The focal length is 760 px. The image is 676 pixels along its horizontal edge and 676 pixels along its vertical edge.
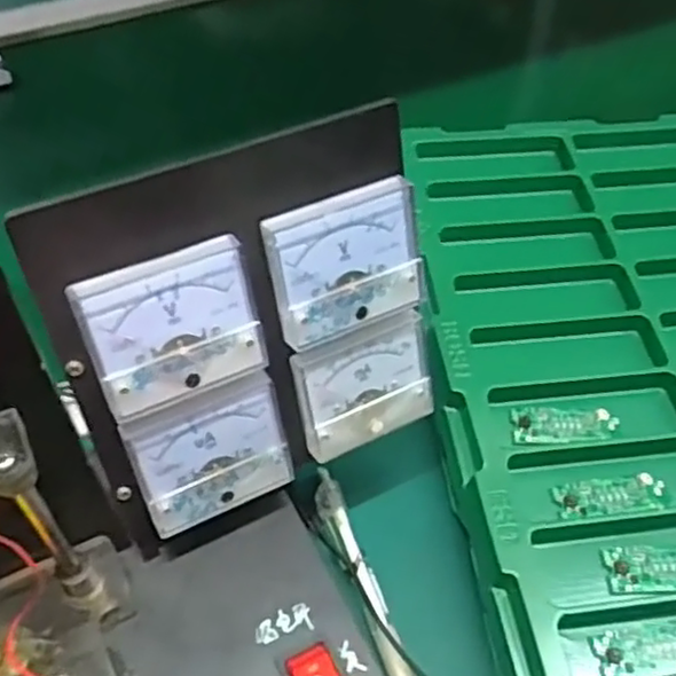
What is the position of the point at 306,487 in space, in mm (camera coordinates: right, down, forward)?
(-18, 84, 429)

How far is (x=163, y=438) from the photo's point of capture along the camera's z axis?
31.4 centimetres

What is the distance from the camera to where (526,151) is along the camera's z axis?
1.841ft

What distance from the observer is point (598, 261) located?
0.491 metres

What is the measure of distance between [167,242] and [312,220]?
58 mm

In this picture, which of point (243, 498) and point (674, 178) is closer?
point (243, 498)

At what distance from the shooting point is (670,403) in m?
0.436

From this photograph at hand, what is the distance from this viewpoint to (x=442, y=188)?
0.523 m

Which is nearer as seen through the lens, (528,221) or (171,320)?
(171,320)

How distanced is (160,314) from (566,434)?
0.791 ft

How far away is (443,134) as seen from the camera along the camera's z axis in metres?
0.553

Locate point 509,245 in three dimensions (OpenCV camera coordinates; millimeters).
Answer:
(112, -60, 499)

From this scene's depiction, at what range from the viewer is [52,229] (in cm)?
26.5

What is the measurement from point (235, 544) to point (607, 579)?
180 mm

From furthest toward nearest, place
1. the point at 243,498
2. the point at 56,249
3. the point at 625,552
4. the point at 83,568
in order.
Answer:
the point at 625,552, the point at 243,498, the point at 83,568, the point at 56,249

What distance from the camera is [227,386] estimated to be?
315mm

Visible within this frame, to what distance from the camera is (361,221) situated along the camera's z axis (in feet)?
1.036

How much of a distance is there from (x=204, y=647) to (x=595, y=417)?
0.240m

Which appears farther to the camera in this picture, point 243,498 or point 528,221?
point 528,221

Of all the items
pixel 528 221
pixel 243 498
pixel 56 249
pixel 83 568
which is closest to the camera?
pixel 56 249

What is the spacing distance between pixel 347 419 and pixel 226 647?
0.112 m

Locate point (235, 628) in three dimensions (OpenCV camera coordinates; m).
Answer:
(-0.045, 0.128, 0.334)

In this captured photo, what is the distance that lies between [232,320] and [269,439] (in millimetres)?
64
